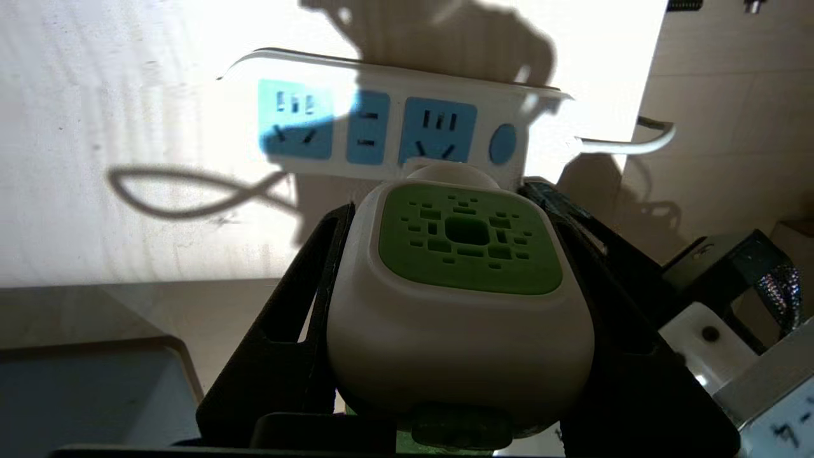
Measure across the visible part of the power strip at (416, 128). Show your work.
Actual span ~ 15.3 cm
Endpoints: (256, 106), (573, 151)
Span in pixels = sqrt((573 - 256)**2 + (151 - 106)**2) = 320 px
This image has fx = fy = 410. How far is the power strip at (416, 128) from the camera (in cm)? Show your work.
Depth = focal length * actual span / span in pixels = 410 * 15.3 / 320 = 19.6 cm
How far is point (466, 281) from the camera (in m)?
0.076
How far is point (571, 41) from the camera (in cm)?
20.6
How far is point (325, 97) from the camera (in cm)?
18.0
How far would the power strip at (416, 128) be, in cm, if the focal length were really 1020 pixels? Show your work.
Depth = focal length * actual span / span in pixels = 1020 * 15.3 / 320 = 48.8 cm
